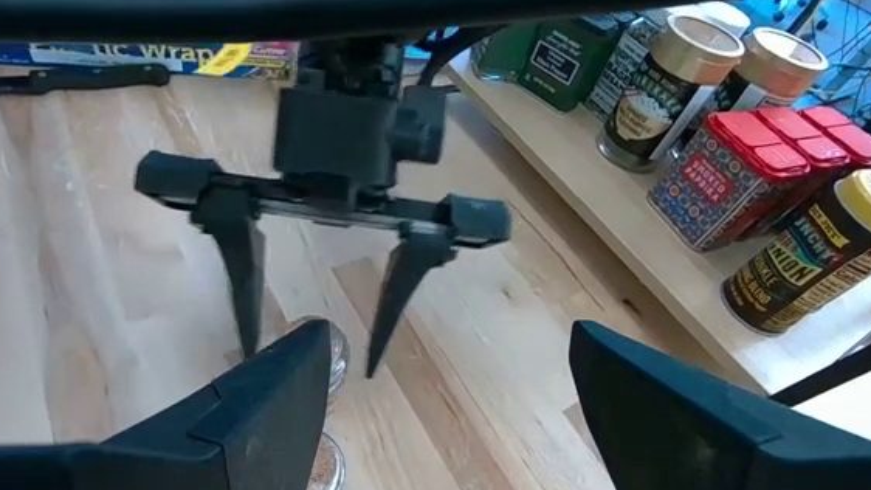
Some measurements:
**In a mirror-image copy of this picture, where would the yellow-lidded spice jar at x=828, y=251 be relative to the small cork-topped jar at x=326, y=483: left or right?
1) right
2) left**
2)

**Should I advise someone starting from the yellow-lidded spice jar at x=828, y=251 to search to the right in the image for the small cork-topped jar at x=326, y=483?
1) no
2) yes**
1)

